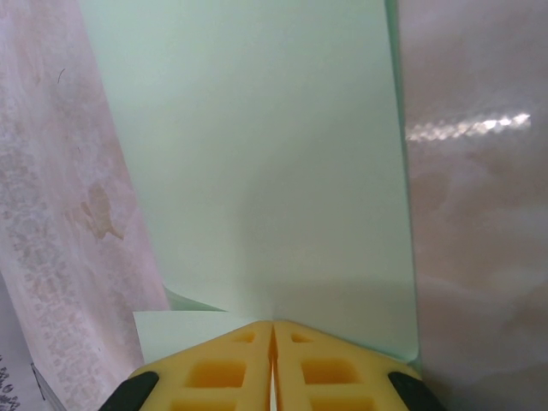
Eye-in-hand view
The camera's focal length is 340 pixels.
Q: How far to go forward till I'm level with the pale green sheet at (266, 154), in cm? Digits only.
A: 0.8
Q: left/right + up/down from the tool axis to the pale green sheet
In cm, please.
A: 0.2 to the left / 4.9 up
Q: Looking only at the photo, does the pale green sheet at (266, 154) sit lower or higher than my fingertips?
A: higher
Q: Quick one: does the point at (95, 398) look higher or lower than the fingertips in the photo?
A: lower
